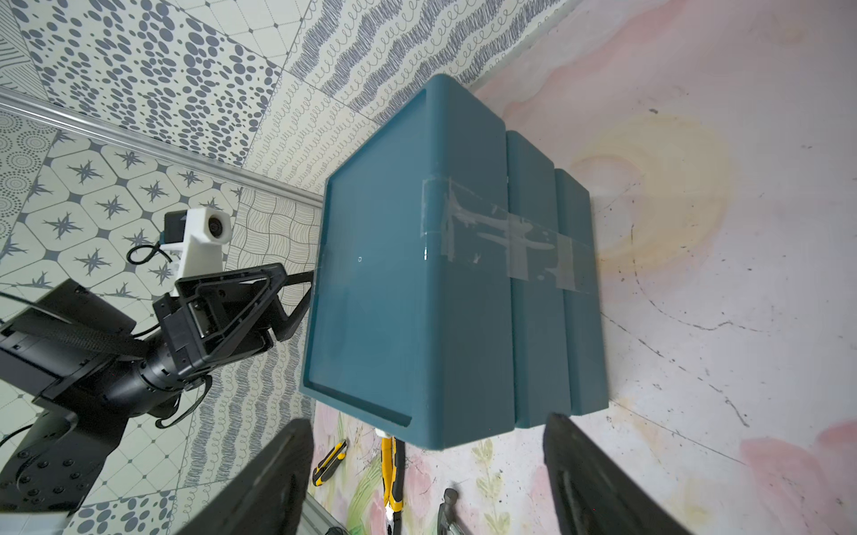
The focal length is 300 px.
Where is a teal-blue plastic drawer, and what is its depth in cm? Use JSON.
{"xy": [409, 359], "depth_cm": 16.4}
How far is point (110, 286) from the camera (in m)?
0.617
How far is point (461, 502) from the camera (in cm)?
38.3
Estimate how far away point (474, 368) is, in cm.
16.3
